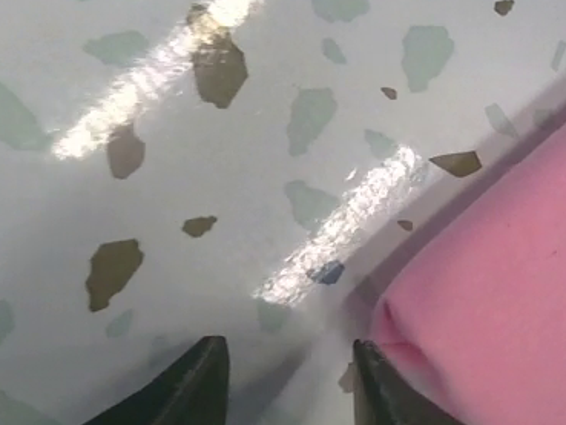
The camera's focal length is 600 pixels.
Prompt: In this picture, how far from the camera is the point at (263, 154), in millimeters?
Response: Approx. 159 millimeters

Prompt: Which one is deeper in the image, the point at (385, 342) or the point at (62, 306)?
Response: The point at (385, 342)

Prompt: The point at (327, 200) and the point at (543, 20): which is further from the camera?
Response: The point at (543, 20)

Prompt: what is distance between the point at (180, 217) and the point at (543, 20)
Give it in millimeters.
Response: Approx. 133 millimeters

Prompt: I want to know how far the point at (266, 267) is from the camera. Give it in millimeters.
Response: Approx. 160 millimeters

Prompt: How far does the camera sit from the point at (180, 217), in millimeters?
Response: Approx. 152 millimeters

